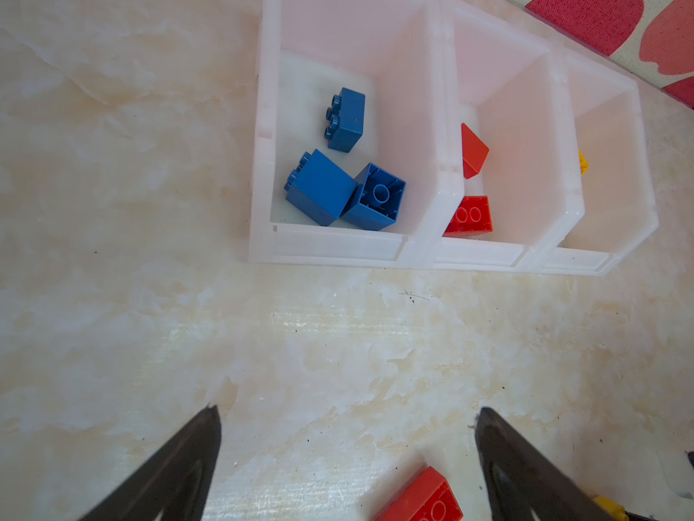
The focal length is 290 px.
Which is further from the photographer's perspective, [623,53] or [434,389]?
[623,53]

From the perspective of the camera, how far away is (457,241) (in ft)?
0.744

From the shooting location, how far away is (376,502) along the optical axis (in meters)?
0.226

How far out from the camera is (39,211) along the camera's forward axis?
0.174 meters

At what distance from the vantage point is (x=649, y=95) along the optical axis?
1.493ft

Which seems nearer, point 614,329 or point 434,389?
point 434,389

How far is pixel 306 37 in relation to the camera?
228 mm

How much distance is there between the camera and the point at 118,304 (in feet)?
0.600

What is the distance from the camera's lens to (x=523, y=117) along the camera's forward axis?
0.854 feet

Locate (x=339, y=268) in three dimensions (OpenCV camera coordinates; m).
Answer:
(-0.006, 0.006, 0.238)

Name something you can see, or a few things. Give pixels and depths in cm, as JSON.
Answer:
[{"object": "loose red brick", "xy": [424, 498], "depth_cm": 21.7}, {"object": "marbled table", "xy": [72, 226], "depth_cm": 17.9}]

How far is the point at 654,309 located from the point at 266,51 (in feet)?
1.765

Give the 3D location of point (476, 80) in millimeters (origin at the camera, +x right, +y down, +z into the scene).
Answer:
(123, -160, 272)

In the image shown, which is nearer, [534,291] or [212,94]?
[212,94]

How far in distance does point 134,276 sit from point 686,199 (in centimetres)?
73.2

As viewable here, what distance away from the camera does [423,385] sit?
9.96 inches

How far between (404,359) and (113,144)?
0.851 ft

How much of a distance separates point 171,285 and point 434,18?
0.817ft
